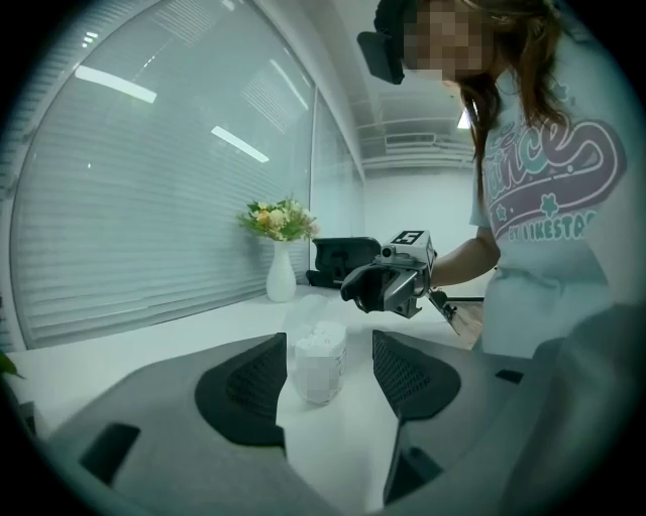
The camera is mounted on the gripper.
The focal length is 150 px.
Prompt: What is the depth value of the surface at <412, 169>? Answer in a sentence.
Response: The surface at <412, 169> has a depth from the camera of 102.3 inches.

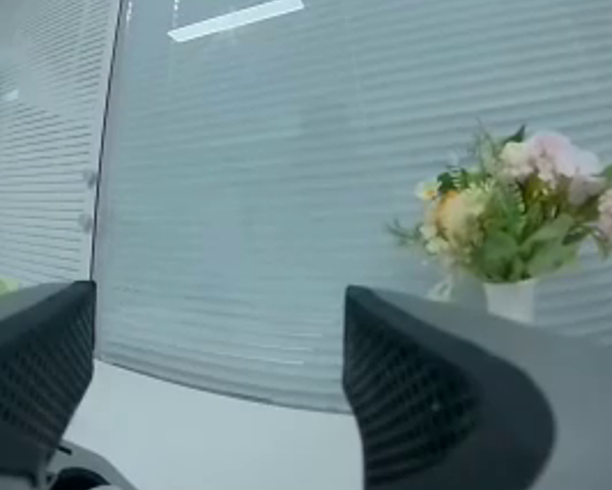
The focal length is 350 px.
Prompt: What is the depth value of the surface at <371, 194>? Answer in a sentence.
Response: The surface at <371, 194> has a depth from the camera of 20.5 inches.

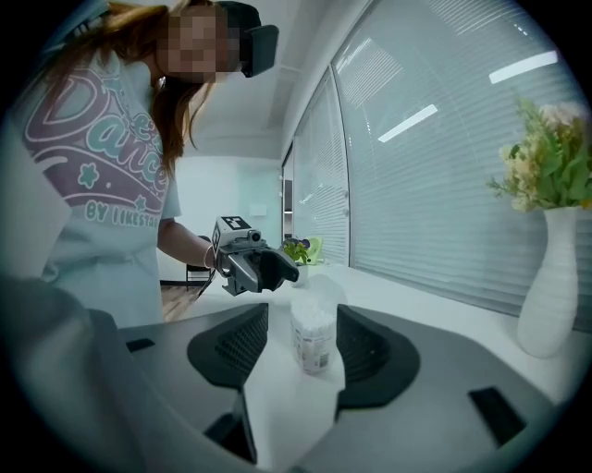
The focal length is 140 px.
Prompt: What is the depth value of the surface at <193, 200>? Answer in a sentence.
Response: The surface at <193, 200> has a depth from the camera of 85.6 inches.

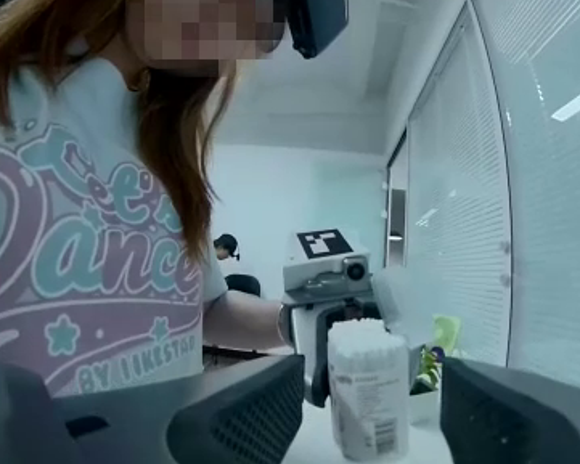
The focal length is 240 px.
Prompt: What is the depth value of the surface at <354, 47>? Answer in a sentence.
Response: The surface at <354, 47> has a depth from the camera of 85.3 inches.

